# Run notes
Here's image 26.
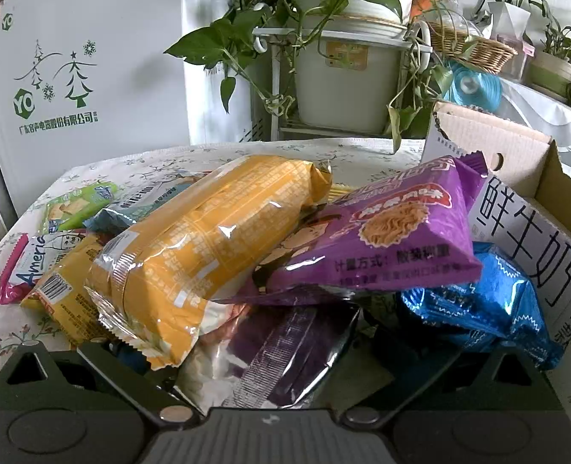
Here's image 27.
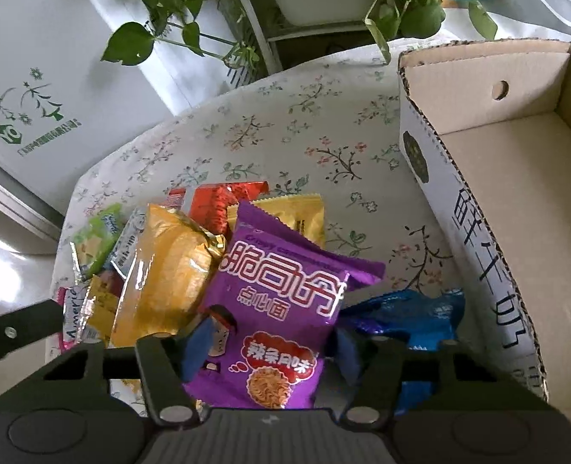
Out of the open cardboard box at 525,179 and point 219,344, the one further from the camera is the open cardboard box at 525,179.
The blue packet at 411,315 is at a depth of 0.134 metres.
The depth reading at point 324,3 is 0.444 metres.
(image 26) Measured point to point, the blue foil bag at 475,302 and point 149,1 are 0.418 metres apart.
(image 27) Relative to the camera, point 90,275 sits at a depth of 0.257 metres.
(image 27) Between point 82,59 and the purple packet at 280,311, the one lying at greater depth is point 82,59.
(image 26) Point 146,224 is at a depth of 0.116 metres.
